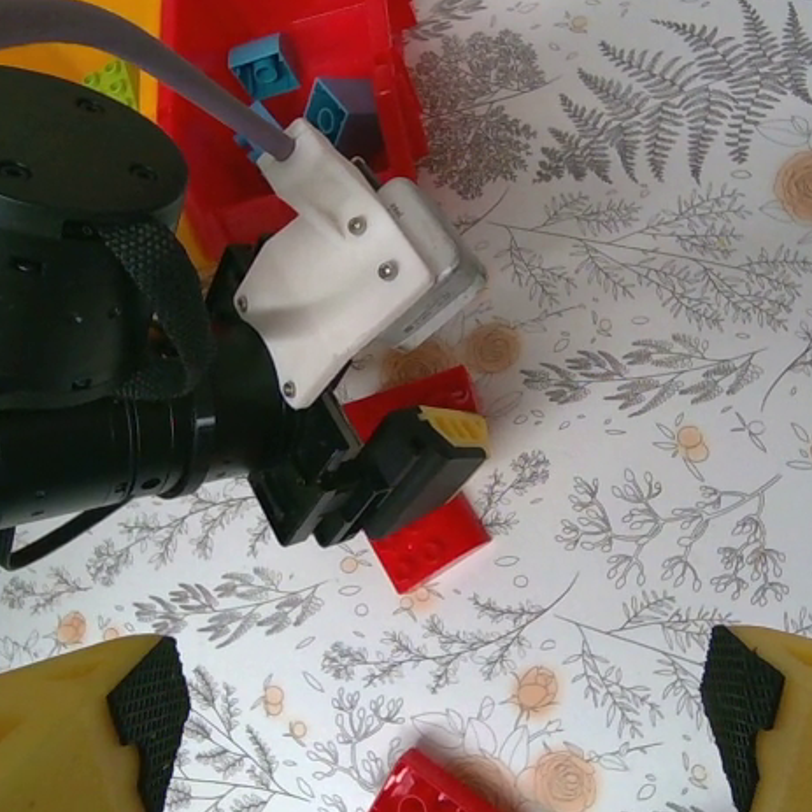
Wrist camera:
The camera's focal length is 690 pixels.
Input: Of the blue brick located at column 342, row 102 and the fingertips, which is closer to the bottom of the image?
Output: The fingertips.
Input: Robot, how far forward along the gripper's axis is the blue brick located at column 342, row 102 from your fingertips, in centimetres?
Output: About 32.2 cm.
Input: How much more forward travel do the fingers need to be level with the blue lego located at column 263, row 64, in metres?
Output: About 0.372 m.
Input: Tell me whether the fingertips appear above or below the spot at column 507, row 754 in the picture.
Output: Above.
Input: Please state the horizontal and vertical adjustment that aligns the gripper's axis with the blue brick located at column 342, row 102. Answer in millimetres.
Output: Left by 47 mm, up by 62 mm.
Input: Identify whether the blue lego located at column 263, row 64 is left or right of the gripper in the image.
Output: Left.
